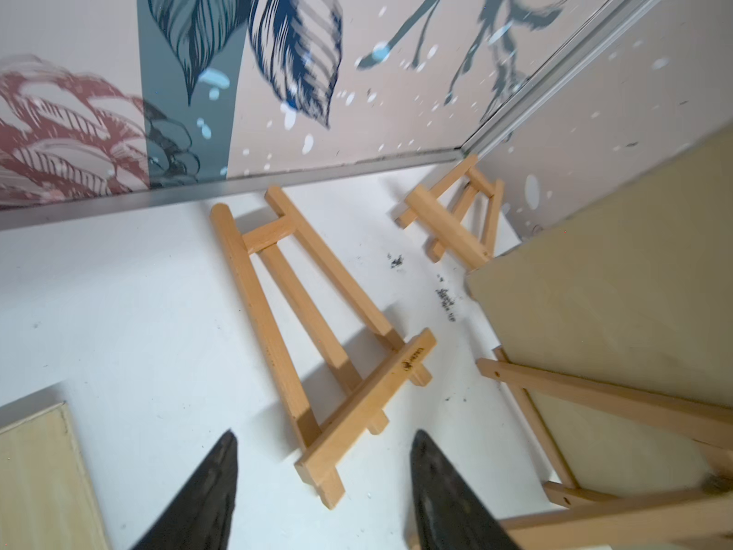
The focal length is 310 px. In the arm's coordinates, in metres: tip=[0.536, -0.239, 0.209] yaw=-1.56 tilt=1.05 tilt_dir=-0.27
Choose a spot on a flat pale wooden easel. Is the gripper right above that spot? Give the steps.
Flat pale wooden easel: at (305, 306)
Going straight down, the gripper lands at: (215, 452)
Error right in the picture ≈ 0.068 m
Error up in the picture ≈ 0.126 m
Picture right, in the arm's axes = (cos(yaw), sin(yaw)) = (cos(-1.56), sin(-1.56)) = (0.011, -1.000)
Picture up, in the arm's axes = (-sin(yaw), cos(yaw)) = (1.000, 0.011)
Move = error right × picture right + error up × picture up = 0.068 × (0.011, -1.000) + 0.126 × (1.000, 0.011) = (0.127, -0.067) m
Target = tip + move = (0.536, -0.239) + (0.127, -0.067) = (0.663, -0.306) m
Length of the move = √(0.127² + (-0.067)²) = 0.144 m
Lined up (within 0.02 m)? 0.144 ≥ 0.02, so no
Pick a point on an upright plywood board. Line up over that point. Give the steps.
Upright plywood board: at (621, 262)
Going straight down, the gripper lands at: (215, 452)
Error right in the picture ≈ 0.227 m
Error up in the picture ≈ 0.109 m
Picture right, in the arm's axes = (cos(yaw), sin(yaw)) = (cos(-1.56), sin(-1.56)) = (0.011, -1.000)
Picture up, in the arm's axes = (-sin(yaw), cos(yaw)) = (1.000, 0.011)
Move = error right × picture right + error up × picture up = 0.227 × (0.011, -1.000) + 0.109 × (1.000, 0.011) = (0.111, -0.226) m
Target = tip + move = (0.536, -0.239) + (0.111, -0.226) = (0.647, -0.465) m
Length of the move = √(0.111² + (-0.226)²) = 0.252 m
Lined up before moving (within 0.02 m)? 0.252 ≥ 0.02, so no
